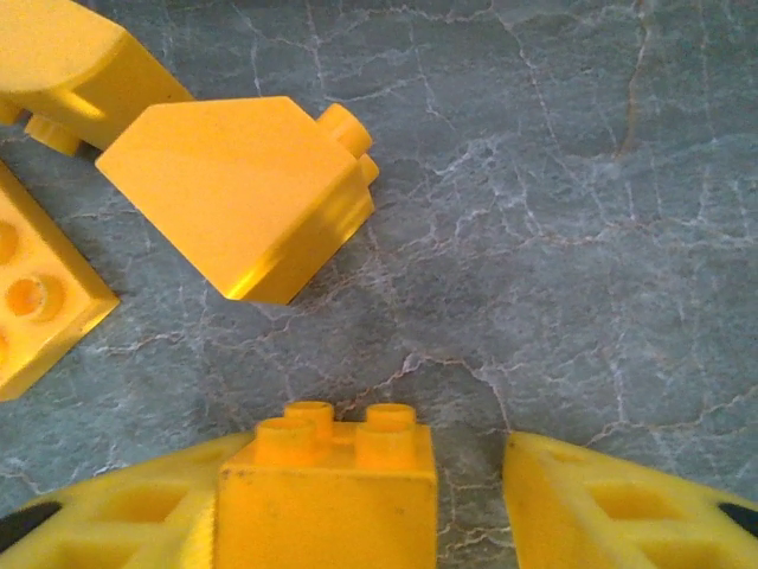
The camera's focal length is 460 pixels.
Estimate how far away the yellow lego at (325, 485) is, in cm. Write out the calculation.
Real span: about 3.2 cm
Edge pixels: (218, 485), (437, 485)
Apparent span = 437 - 218 = 219 px
Depth = focal length * real span / apparent span = 460 * 3.2 / 219 = 6.7 cm
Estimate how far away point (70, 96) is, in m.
0.077
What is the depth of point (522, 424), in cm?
9.4
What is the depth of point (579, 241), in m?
0.096
